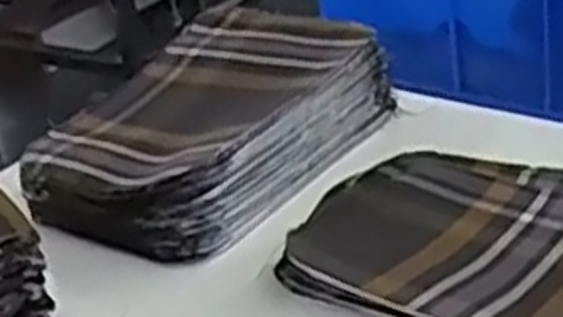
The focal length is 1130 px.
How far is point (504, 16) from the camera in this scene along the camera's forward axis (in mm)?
1221

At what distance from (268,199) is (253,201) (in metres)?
0.012

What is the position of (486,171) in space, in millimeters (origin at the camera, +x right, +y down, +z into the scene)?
(109, 7, 598)

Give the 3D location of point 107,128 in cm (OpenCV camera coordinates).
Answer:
(-10.2, -1.7, 66.2)

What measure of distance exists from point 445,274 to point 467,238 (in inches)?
1.42

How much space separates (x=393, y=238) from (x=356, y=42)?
0.172 m

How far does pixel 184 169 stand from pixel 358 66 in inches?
5.77

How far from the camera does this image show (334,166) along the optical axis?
64.2cm

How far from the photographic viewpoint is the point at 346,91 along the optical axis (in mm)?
649

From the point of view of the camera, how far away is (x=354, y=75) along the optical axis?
65.4 centimetres

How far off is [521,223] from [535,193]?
26 mm

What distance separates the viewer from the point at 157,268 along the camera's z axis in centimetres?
57.7

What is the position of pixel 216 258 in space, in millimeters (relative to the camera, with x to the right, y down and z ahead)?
(-32, 50, 571)

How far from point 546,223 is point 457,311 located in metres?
0.097

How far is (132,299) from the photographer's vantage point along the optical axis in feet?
1.837

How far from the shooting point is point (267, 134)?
591 millimetres

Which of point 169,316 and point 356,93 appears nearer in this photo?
point 169,316

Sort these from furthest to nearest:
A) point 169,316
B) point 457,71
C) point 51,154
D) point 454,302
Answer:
point 457,71, point 51,154, point 169,316, point 454,302

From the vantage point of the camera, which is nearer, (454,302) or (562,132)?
(454,302)

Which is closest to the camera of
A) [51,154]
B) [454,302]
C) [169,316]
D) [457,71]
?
[454,302]

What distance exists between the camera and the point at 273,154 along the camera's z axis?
59.8 centimetres

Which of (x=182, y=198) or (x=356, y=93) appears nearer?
(x=182, y=198)

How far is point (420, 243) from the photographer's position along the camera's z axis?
1.781 ft
